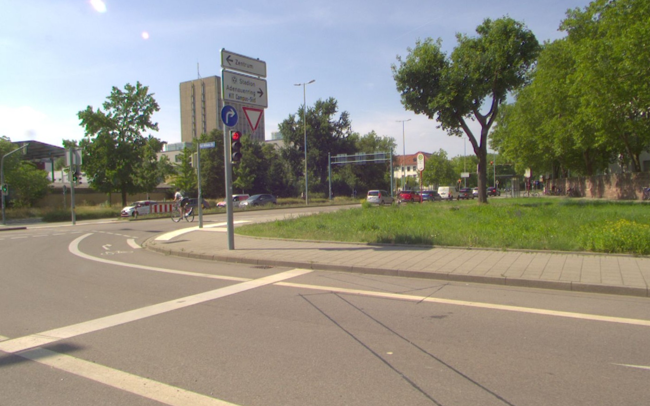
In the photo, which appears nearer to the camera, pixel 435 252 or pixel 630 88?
pixel 435 252

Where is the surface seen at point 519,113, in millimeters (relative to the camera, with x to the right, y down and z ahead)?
(20565, -9090, 48850)

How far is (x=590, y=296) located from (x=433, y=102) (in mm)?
19423

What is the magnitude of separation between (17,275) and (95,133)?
4959cm

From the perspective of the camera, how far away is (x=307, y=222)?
1744 centimetres

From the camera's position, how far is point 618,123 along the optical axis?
124 ft

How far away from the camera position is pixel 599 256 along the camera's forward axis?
9.83m

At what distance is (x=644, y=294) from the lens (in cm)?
705

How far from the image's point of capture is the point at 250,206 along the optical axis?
39.2m

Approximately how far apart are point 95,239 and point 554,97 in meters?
37.0

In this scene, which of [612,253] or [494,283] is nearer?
[494,283]

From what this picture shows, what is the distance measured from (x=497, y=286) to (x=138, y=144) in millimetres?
54669

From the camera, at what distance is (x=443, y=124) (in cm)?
2562

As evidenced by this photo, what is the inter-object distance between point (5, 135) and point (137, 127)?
15.2 m

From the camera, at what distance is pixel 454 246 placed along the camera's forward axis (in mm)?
11447

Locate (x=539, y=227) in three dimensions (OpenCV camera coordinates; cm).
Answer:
(606, 67, 1313)

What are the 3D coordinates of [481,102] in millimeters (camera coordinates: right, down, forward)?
(8998, -5555, 26620)

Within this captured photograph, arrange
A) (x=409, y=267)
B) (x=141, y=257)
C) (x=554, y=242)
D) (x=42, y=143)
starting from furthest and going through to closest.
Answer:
(x=42, y=143) → (x=141, y=257) → (x=554, y=242) → (x=409, y=267)

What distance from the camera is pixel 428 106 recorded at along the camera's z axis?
26.5m

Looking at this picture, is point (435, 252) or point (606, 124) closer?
point (435, 252)

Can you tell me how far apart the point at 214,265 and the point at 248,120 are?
165 inches

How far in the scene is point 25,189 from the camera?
142ft

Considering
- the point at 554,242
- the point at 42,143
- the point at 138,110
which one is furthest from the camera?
the point at 42,143
